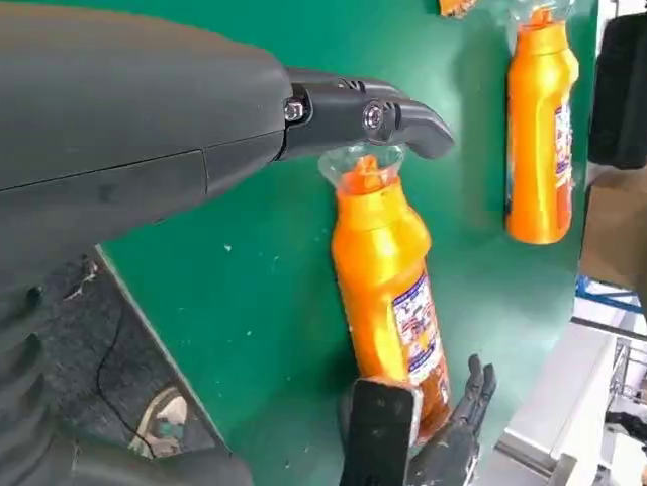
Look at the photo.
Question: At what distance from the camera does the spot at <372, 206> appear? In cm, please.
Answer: I'd say 32.3 cm.

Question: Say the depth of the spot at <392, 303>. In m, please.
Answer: The depth is 0.353 m.

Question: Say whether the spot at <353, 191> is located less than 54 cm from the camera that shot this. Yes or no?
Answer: Yes.

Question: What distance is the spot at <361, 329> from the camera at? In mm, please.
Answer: The camera is 373 mm from the spot at <361, 329>.

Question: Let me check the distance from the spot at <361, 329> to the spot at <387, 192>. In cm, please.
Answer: They're about 12.3 cm apart.

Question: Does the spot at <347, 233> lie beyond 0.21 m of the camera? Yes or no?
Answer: Yes.

